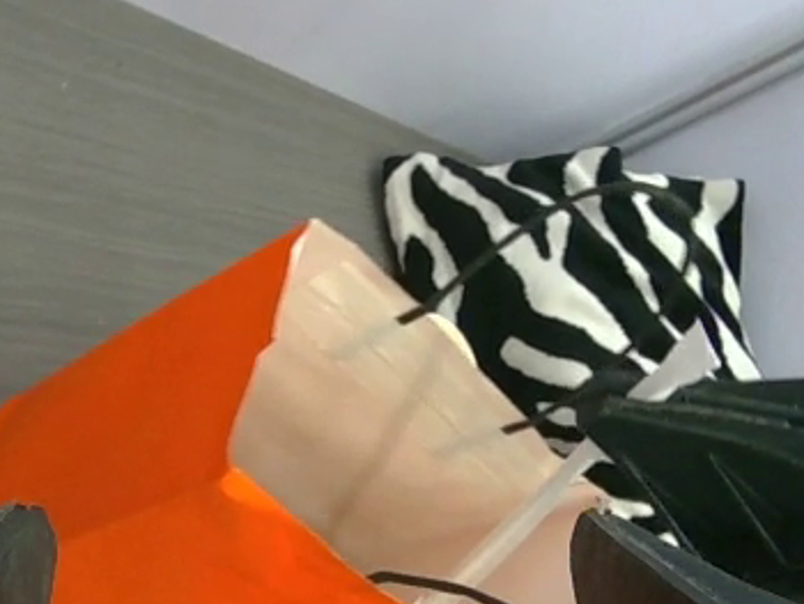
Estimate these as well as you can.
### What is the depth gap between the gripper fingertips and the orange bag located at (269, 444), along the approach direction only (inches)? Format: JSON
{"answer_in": 7.5}

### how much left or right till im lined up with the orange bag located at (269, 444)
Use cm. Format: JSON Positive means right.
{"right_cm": -2.5}

